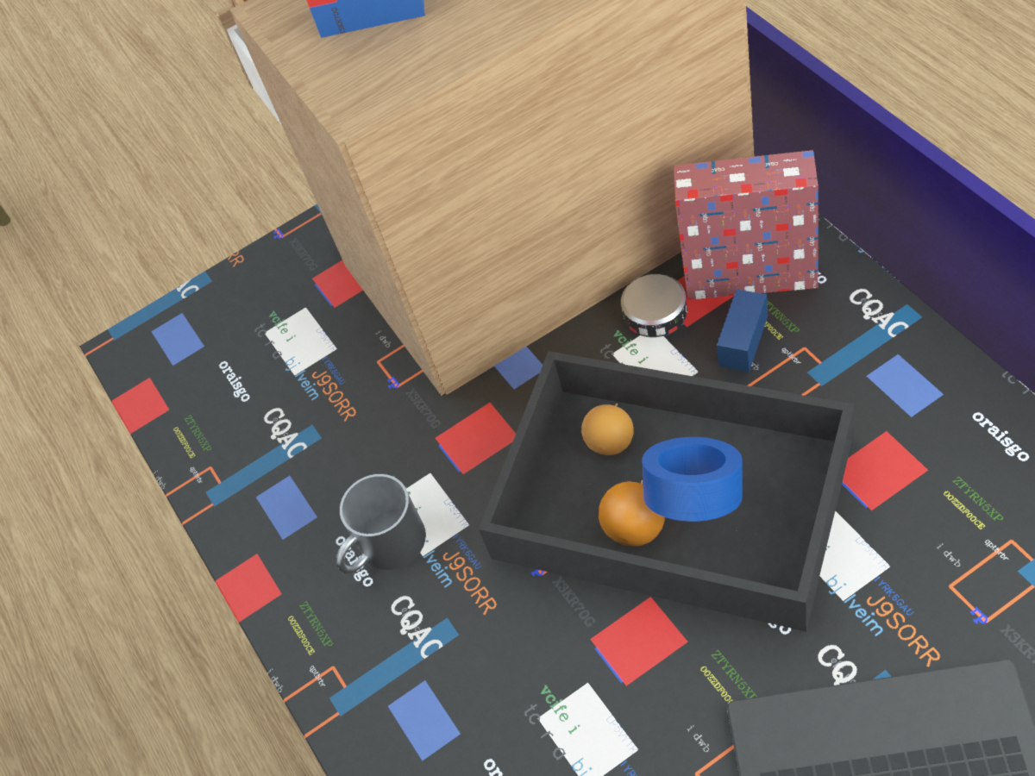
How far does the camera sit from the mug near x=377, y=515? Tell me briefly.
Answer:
The mug near x=377, y=515 sits 5.4 ft from the camera.
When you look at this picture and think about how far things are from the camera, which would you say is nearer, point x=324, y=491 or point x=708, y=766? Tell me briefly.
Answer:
Weighing point x=324, y=491 against point x=708, y=766 for camera distance, the nearer is point x=708, y=766.
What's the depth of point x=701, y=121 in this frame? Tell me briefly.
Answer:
The z-distance from the camera to point x=701, y=121 is 5.4 ft.
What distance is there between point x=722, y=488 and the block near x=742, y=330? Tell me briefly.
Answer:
The estimated distance from the block near x=742, y=330 to point x=722, y=488 is 0.9 ft.
